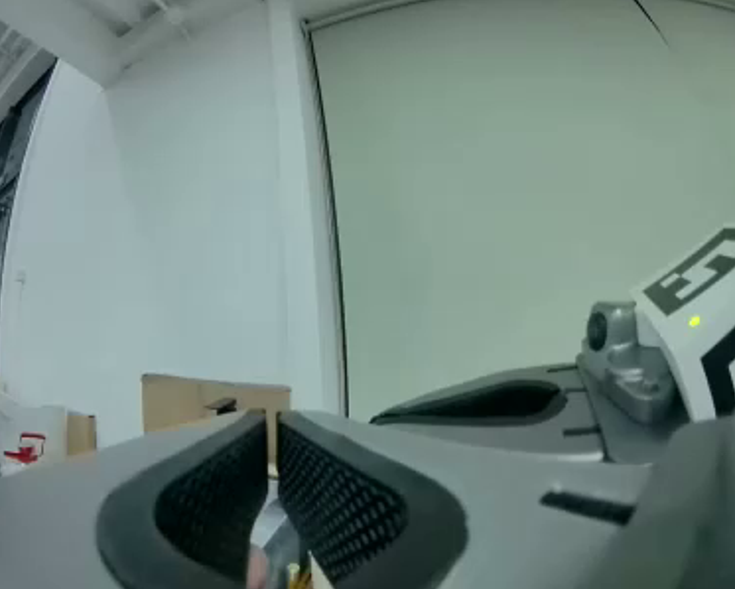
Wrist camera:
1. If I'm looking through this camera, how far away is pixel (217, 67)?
1.001 meters
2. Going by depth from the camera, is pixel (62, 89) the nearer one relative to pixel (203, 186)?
no
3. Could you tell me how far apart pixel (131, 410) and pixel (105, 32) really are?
2.164 meters
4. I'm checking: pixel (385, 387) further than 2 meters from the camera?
no
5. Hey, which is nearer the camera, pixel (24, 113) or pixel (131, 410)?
pixel (131, 410)
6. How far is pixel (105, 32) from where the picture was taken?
0.905 meters
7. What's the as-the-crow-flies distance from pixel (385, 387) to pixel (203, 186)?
0.970 meters
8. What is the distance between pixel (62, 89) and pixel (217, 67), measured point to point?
1.908 meters
